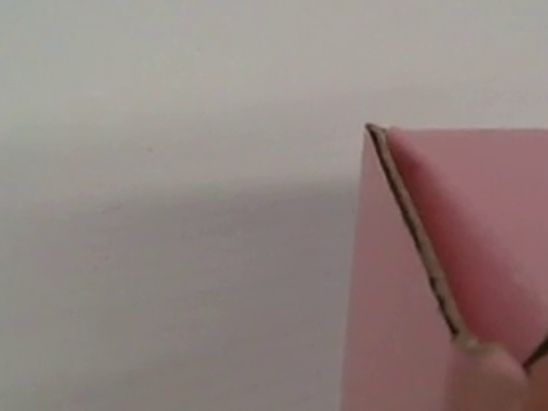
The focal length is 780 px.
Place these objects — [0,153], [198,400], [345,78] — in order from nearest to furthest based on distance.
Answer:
[198,400] < [0,153] < [345,78]

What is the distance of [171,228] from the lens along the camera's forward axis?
175mm

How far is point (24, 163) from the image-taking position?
182 mm

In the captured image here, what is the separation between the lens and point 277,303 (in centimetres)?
16.7

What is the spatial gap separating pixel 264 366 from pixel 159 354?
0.070 ft

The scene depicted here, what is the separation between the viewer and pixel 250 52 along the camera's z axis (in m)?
0.210

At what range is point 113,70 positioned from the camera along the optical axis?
20.2 cm

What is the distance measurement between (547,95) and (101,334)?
134 millimetres

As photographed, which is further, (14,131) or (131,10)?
(131,10)

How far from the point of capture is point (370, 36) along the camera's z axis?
218 mm

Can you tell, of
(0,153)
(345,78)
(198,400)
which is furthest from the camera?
(345,78)

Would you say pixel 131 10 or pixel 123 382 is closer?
pixel 123 382

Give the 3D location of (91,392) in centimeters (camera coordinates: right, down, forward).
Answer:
(-3.5, 3.6, 15.2)

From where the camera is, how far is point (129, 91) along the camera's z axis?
198 mm

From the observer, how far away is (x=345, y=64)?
0.211m

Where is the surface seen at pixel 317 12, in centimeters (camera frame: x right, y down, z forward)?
(1.3, -5.5, 22.2)

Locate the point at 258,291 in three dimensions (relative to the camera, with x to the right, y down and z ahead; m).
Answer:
(-0.003, 0.019, 0.168)

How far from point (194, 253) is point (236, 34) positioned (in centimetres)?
7.1

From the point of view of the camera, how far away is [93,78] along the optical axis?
0.199 m

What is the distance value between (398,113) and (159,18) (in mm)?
70

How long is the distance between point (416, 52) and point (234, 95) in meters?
0.054

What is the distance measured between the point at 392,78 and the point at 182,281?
8.3 cm

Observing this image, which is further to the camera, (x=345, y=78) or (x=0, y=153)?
(x=345, y=78)
